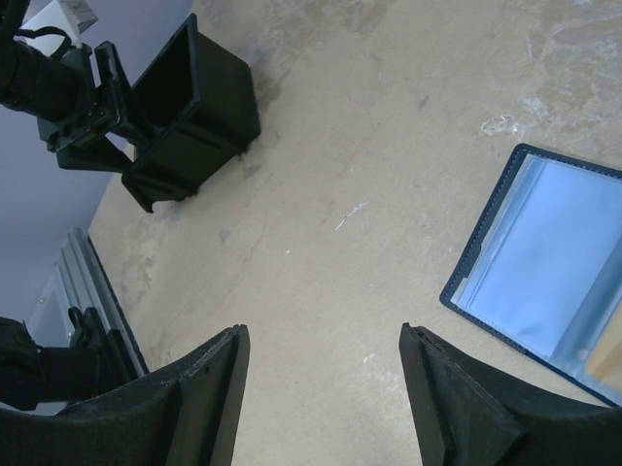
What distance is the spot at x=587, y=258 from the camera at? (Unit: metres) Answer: Close to 0.20 m.
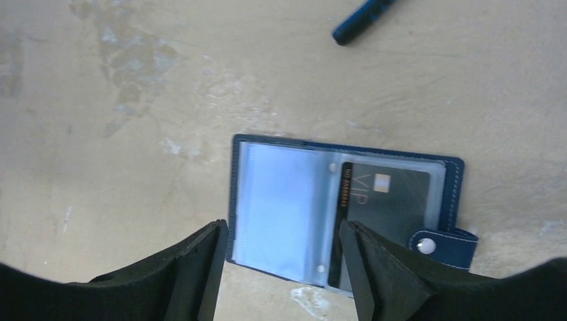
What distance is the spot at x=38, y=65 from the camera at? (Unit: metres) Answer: Close to 0.32 m.
